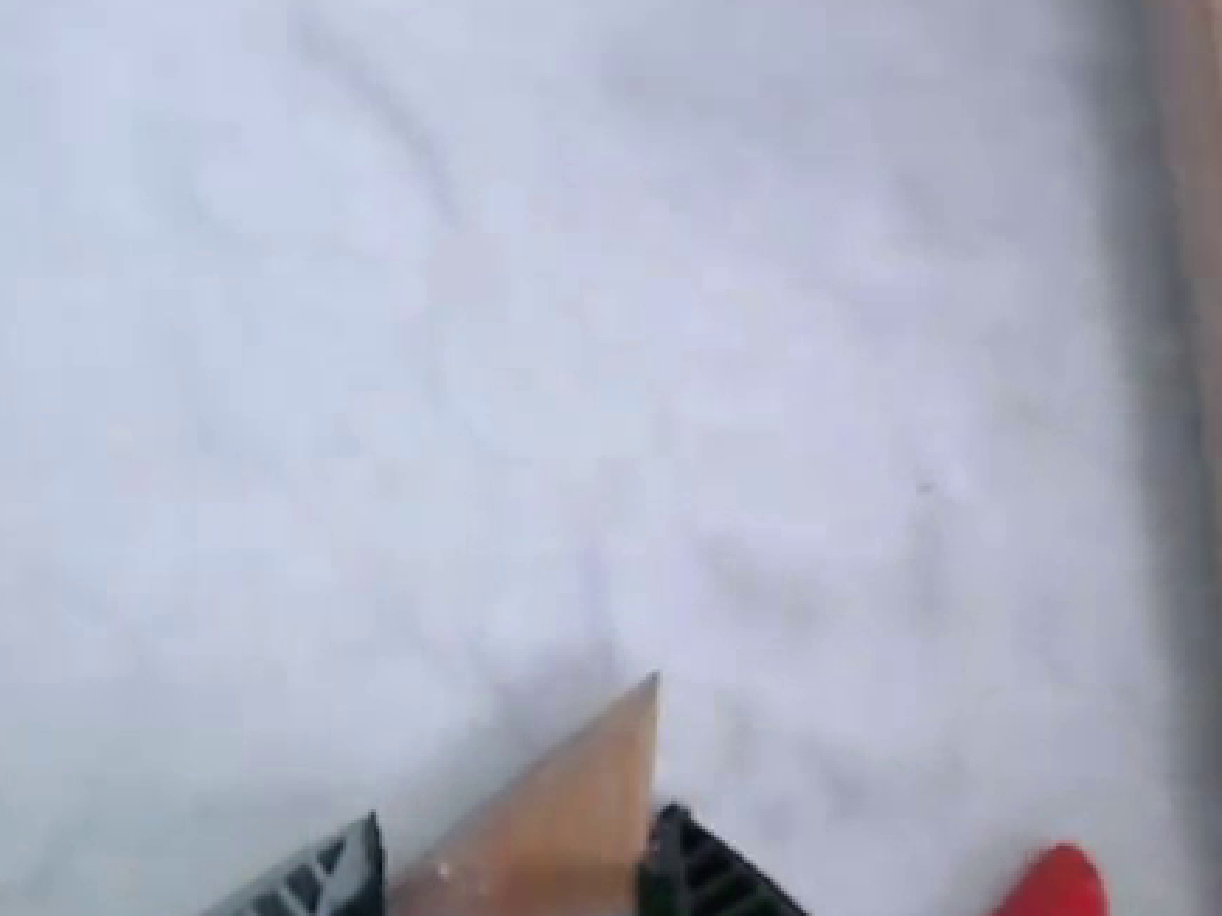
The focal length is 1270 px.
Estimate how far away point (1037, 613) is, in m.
0.117
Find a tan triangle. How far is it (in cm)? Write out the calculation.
Position in the image: (518, 906)
Edges: (395, 889), (633, 914)
Size in the image = sqrt((633 - 395)**2 + (914 - 889)**2) = 239 px
Physical size ~ 2.2 cm
Depth = focal length * physical size / size in the image = 1270 * 2.2 / 239 = 11.7 cm
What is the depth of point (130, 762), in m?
0.126
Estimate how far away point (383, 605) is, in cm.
12.1
